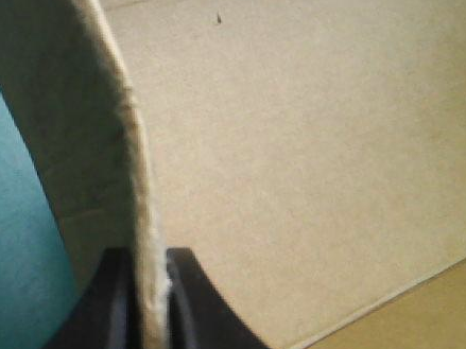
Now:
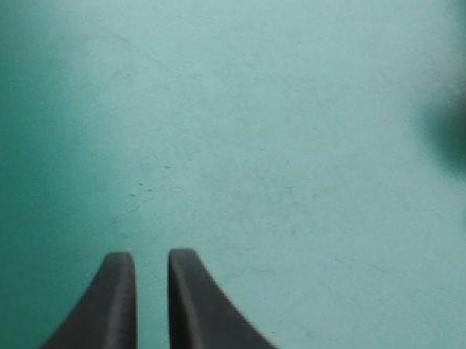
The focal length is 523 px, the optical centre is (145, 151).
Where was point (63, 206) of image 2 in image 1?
out of view
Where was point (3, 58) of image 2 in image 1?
out of view
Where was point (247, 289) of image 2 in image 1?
out of view
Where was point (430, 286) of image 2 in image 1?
out of view
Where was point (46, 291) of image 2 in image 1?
out of view
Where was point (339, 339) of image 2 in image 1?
out of view
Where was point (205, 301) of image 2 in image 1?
on the gripper
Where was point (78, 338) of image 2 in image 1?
on the gripper
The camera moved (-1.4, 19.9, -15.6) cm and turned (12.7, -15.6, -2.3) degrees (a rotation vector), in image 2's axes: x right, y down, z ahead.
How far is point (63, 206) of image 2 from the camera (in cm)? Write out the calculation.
Match in image 1: out of view, so can't triangulate
Estimated depth: about 46.3 cm
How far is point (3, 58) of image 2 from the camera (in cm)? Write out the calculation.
Match in image 1: out of view, so can't triangulate
Estimated depth: about 56.0 cm
